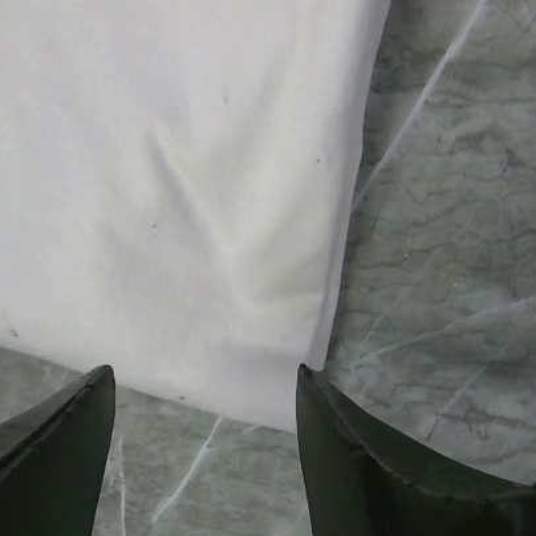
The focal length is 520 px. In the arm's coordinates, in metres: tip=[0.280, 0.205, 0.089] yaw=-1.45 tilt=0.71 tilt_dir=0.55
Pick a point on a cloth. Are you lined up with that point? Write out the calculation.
Cloth: at (80, 185)
Where the gripper would land if lowered straight down: (257, 331)
Offset right in the image: about -0.068 m
Offset up in the image: about 0.055 m
Image right, in the arm's axes = (cos(yaw), sin(yaw)) = (cos(-1.45), sin(-1.45)) = (0.121, -0.993)
Image up, in the arm's axes = (-sin(yaw), cos(yaw)) = (0.993, 0.121)
Move = offset right * image right + offset up * image up = -0.068 * (0.121, -0.993) + 0.055 * (0.993, 0.121) = (0.046, 0.074) m
Target = tip + move = (0.280, 0.205) + (0.046, 0.074) = (0.326, 0.279) m
Distance to move = sqrt(0.046^2 + 0.074^2) = 0.087 m
Lined up (within 0.02 m)? 0.087 >= 0.02, so no
